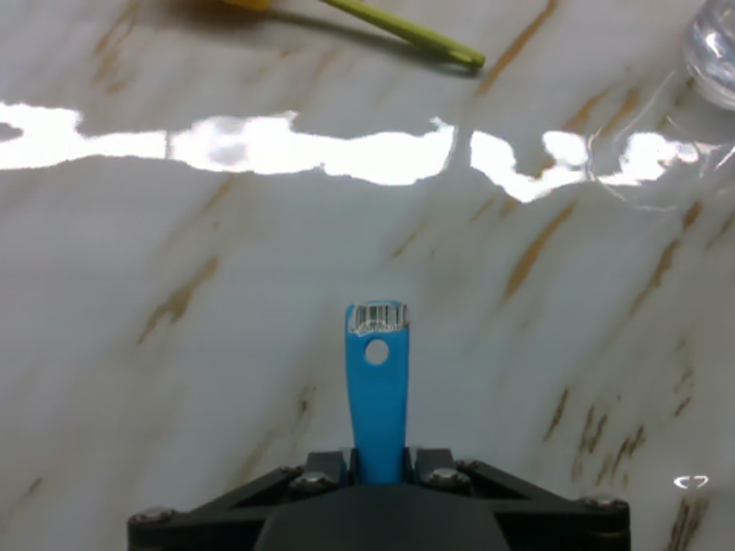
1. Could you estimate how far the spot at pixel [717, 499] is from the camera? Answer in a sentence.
The photo places the spot at pixel [717, 499] at a depth of 320 mm.
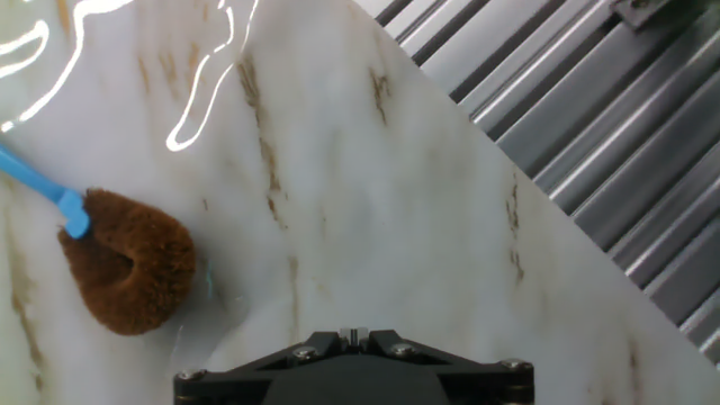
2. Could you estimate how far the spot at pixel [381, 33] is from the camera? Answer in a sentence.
The photo places the spot at pixel [381, 33] at a depth of 377 mm.
